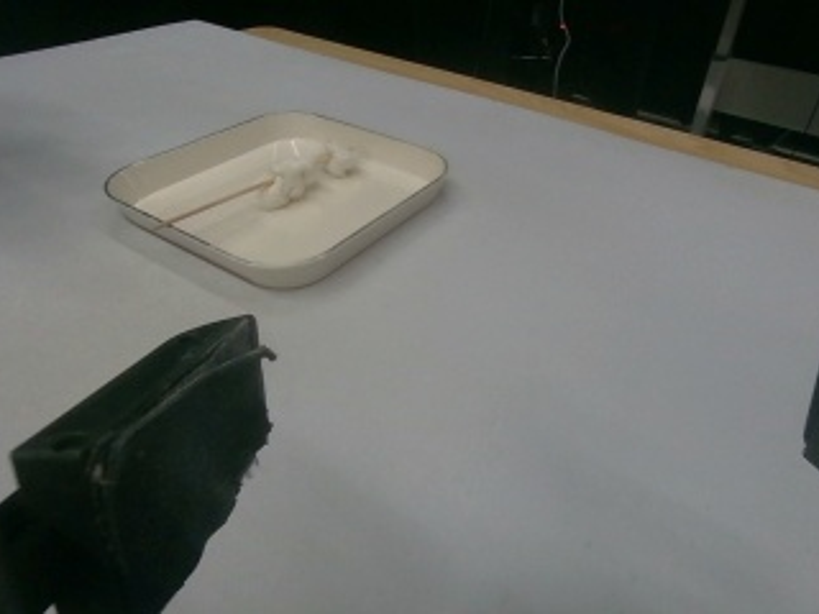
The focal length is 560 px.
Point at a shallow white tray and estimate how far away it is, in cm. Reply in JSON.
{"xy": [285, 246], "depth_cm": 28.8}
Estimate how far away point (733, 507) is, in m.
0.187
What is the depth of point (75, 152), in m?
0.361
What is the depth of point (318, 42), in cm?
65.7
